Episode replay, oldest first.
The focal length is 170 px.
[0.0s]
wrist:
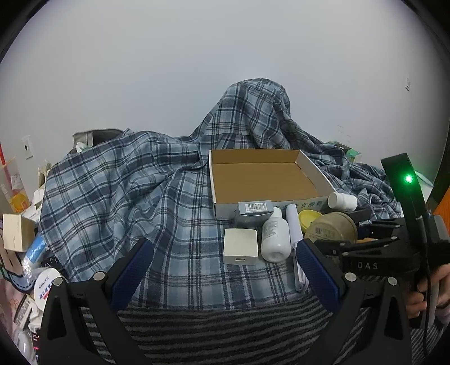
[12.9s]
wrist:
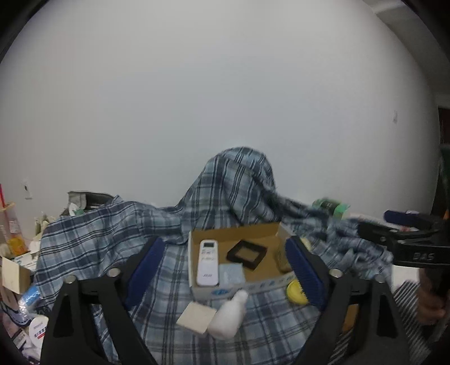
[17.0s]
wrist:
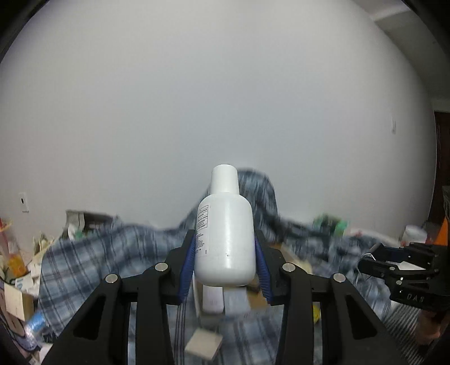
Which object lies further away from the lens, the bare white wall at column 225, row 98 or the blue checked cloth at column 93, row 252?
The bare white wall.
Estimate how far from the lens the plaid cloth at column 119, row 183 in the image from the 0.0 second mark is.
About 30.1 cm.
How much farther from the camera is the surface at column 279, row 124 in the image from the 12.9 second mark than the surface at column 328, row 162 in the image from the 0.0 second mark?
12.1 cm.
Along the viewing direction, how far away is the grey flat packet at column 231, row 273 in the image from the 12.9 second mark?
About 29.2 cm.
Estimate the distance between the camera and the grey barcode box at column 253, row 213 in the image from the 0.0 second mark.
About 22.1 cm.
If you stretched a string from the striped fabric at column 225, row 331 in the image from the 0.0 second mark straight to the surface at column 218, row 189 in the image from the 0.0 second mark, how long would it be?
About 26.6 cm.
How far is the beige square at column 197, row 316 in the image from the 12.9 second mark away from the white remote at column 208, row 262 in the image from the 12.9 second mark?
About 13.6 cm.
